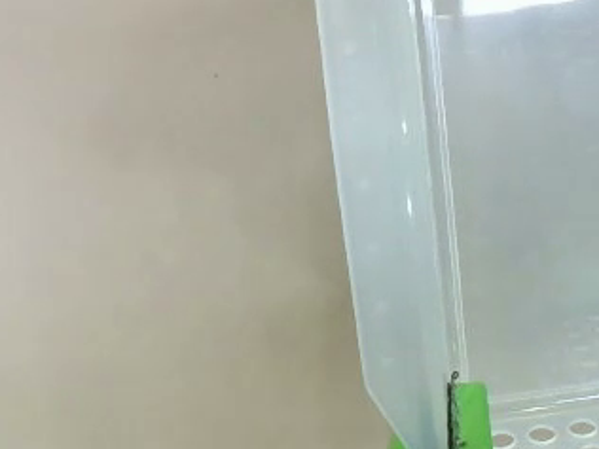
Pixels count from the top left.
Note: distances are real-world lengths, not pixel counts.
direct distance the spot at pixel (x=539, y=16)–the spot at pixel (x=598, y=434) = 5.0 inches
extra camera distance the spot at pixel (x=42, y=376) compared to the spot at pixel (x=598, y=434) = 2.1 inches
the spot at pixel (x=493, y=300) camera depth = 7.9 inches
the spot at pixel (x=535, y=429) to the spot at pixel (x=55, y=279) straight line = 6.5 inches
